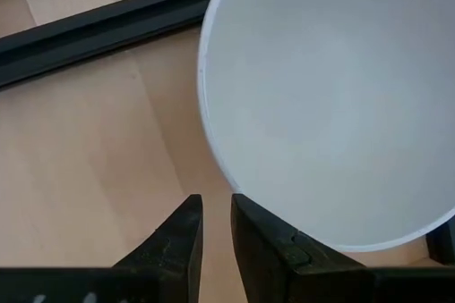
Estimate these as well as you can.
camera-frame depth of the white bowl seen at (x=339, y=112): 18.1 centimetres
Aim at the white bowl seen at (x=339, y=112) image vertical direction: up
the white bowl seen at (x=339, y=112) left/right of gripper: right
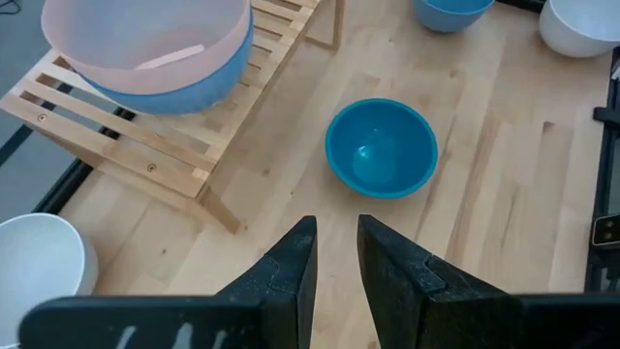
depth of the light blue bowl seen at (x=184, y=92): 26.8 centimetres
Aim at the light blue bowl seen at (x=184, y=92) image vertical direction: up
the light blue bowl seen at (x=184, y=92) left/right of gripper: left
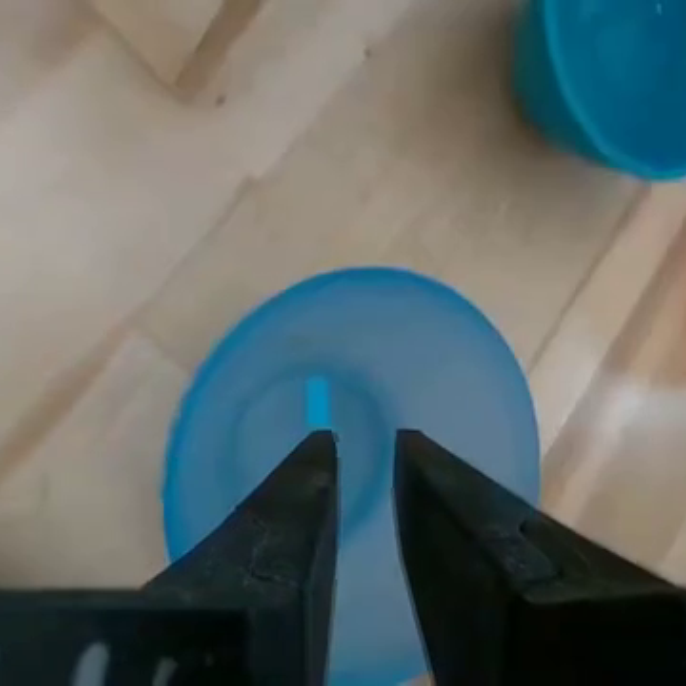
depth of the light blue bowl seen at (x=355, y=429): 31.6 centimetres
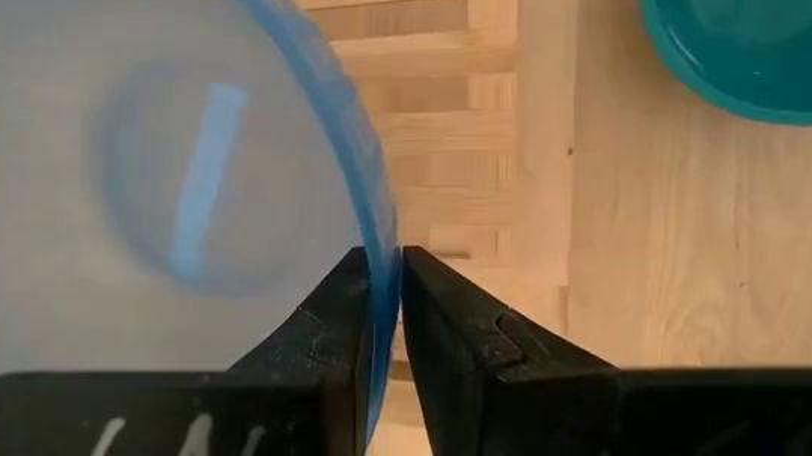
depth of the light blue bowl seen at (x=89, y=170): 16.5 centimetres
